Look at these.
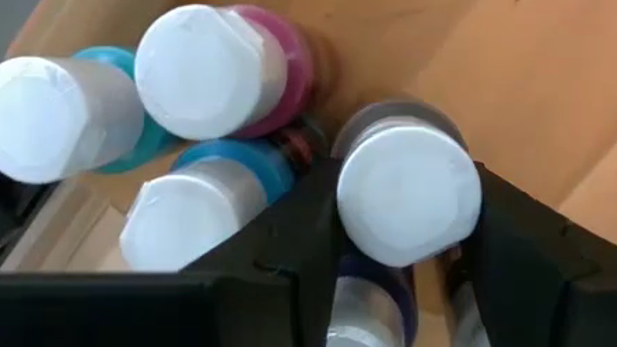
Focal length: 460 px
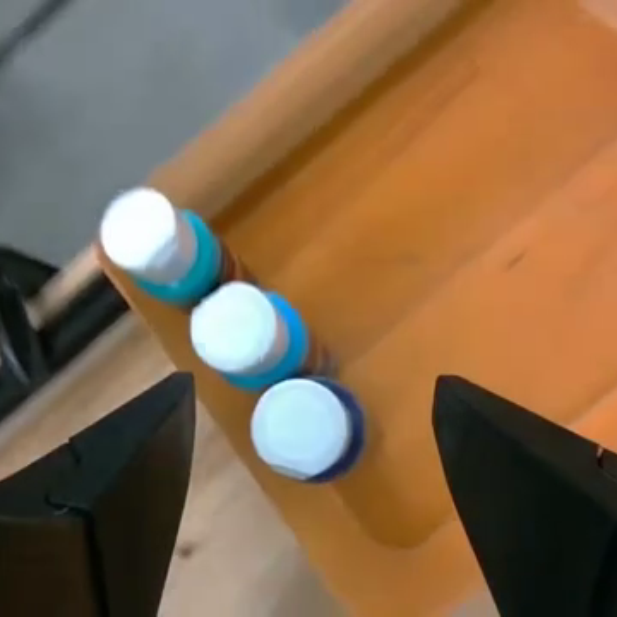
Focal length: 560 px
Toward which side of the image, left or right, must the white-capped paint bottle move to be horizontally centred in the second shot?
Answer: right
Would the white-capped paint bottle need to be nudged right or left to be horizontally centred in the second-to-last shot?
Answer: left
